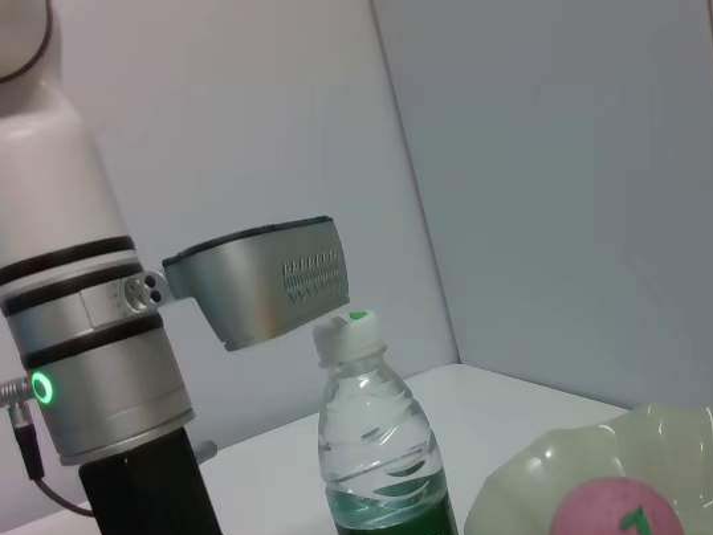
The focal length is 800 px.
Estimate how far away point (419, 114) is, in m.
0.815
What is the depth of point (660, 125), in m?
0.550
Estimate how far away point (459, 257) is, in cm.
83.3
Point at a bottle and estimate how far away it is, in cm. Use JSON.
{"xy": [391, 503], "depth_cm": 38.3}
